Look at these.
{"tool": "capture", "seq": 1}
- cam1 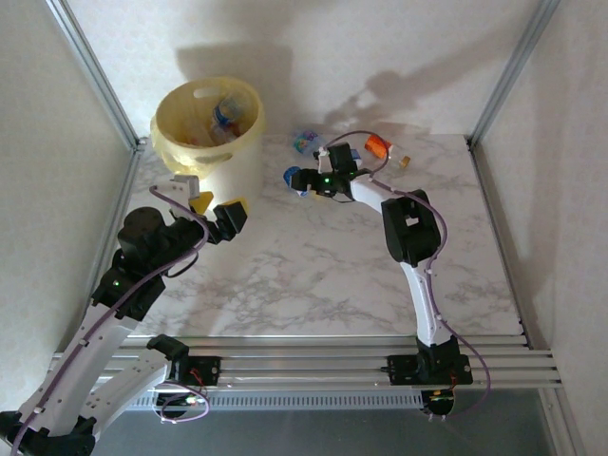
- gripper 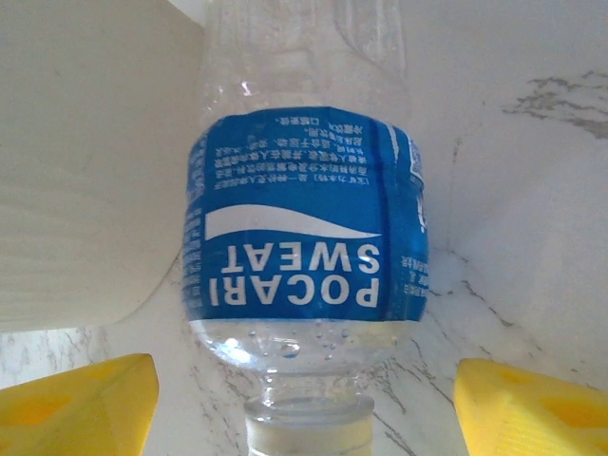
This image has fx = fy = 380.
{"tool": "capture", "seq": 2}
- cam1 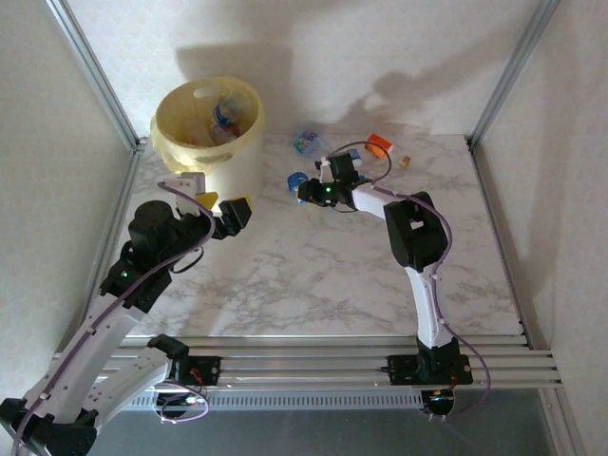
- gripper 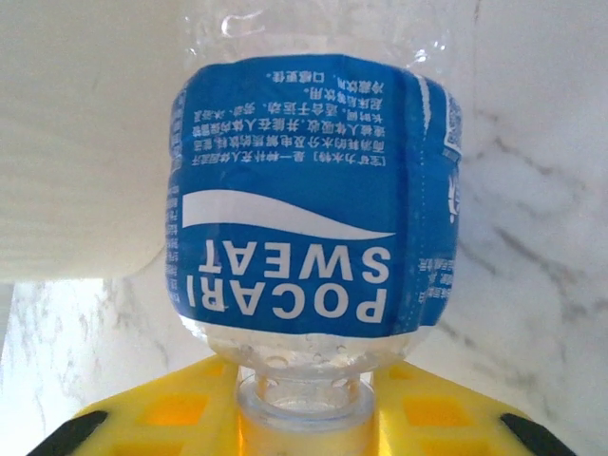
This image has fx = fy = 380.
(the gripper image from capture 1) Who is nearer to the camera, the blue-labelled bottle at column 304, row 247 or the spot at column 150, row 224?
blue-labelled bottle at column 304, row 247
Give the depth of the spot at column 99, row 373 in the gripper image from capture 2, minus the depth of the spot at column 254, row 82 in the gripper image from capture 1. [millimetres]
80
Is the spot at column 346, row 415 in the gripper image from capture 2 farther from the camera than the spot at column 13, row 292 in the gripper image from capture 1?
No.
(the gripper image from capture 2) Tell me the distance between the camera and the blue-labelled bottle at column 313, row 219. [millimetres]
59
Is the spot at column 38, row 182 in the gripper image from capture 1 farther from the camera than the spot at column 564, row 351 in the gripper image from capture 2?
Yes.
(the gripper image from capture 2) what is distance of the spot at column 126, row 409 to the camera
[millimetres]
65
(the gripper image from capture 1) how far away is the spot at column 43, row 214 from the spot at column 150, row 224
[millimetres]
45
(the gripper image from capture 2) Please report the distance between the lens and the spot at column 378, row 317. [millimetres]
61
